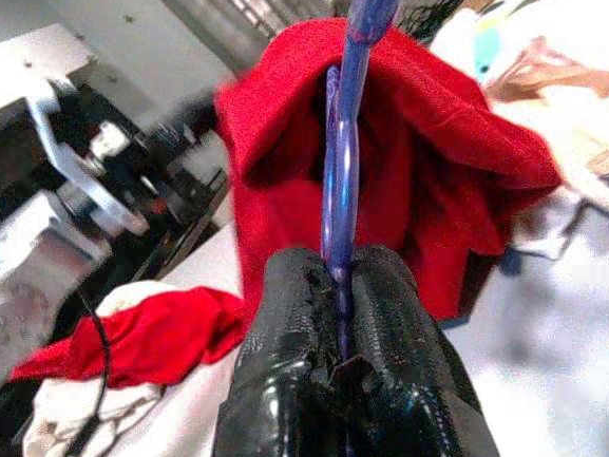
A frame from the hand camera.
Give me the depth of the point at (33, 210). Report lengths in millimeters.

289mm

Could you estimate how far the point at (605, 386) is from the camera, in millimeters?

162mm

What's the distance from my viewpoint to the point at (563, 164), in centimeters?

22.8cm

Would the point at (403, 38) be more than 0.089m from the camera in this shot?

Yes

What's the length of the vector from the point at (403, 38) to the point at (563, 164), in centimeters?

11.4cm

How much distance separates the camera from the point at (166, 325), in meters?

0.506m

